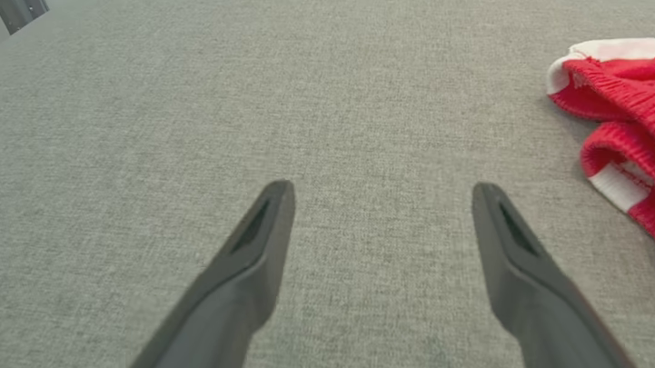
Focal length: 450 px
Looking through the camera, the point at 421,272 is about 16.1 centimetres away.
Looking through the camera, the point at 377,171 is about 19.4 centimetres away.
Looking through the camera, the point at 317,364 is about 14.5 centimetres away.
